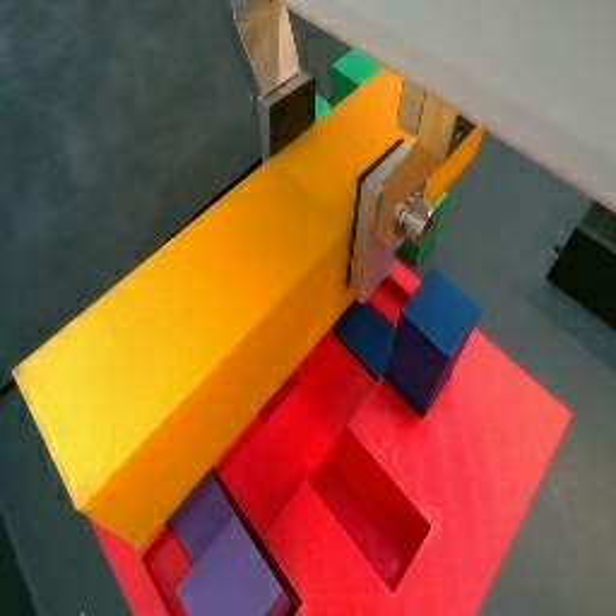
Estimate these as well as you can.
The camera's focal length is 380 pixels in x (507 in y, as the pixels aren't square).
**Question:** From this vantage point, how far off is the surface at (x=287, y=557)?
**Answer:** 20 cm

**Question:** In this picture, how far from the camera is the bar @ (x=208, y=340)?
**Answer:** 10 cm

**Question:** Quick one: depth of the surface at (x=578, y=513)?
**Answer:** 25 cm

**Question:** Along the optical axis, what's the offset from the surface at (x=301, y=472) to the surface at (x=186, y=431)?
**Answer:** -13 cm

